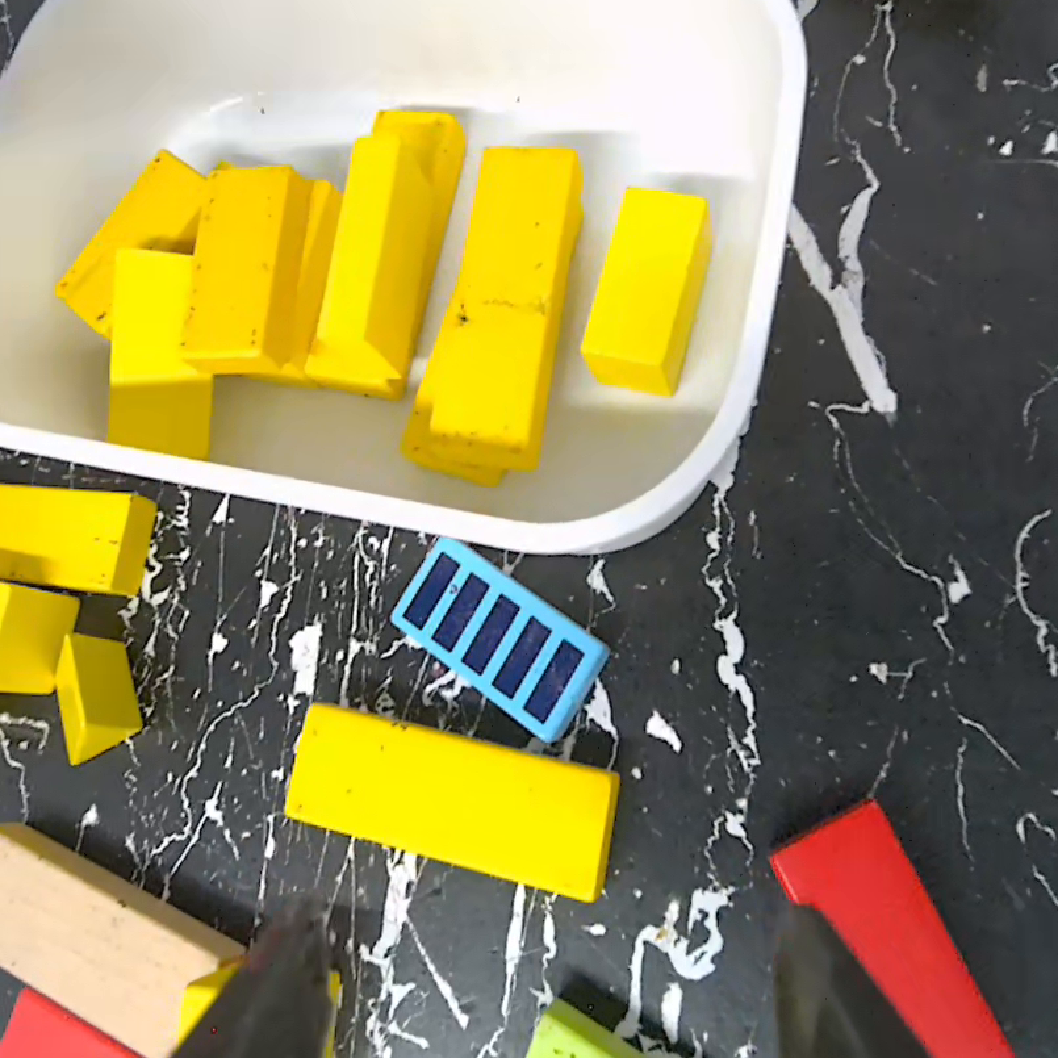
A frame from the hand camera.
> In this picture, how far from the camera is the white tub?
30.9 cm from the camera.
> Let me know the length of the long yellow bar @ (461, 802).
Around 9.1 cm, longest side.
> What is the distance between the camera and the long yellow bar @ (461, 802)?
Estimated at 23.8 cm.
